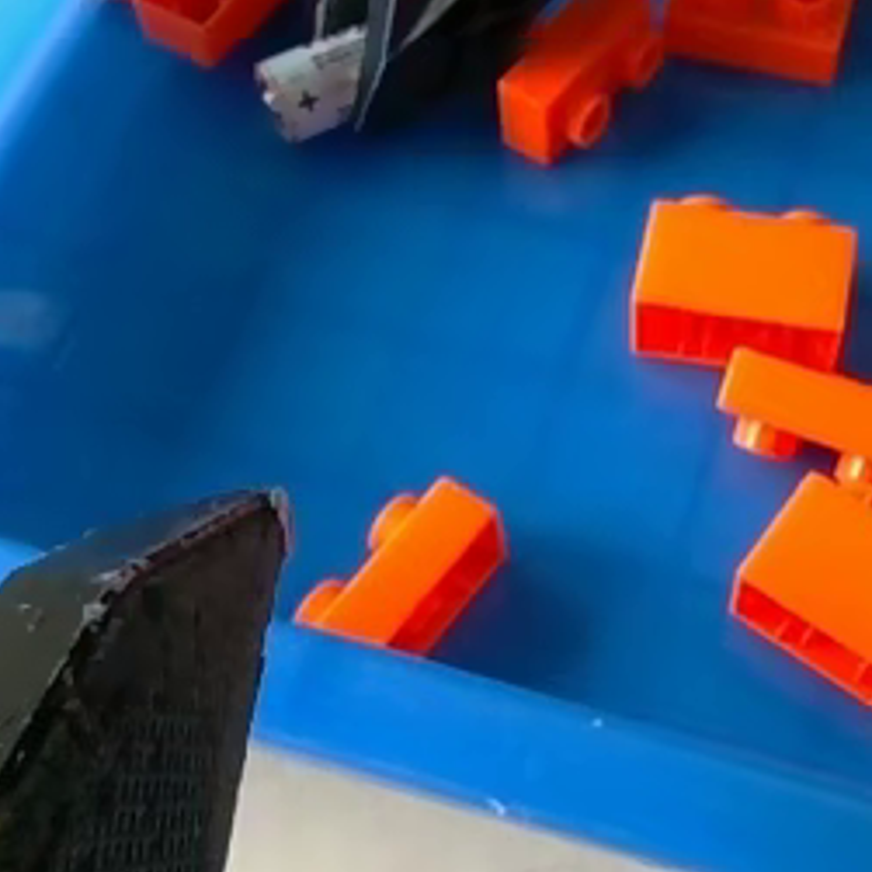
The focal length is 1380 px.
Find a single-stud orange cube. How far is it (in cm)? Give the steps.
Location: (731, 279)
Endpoints: (636, 269), (848, 304)
Apparent size = √((848 - 636)² + (304 - 269)²) = 215 px
Real size ≈ 3.0 cm
Depth = focal length × real size / apparent size = 1380 × 3.0 / 215 = 19.3 cm
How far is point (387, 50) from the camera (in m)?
0.21
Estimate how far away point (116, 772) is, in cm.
7.2
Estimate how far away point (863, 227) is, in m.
0.21
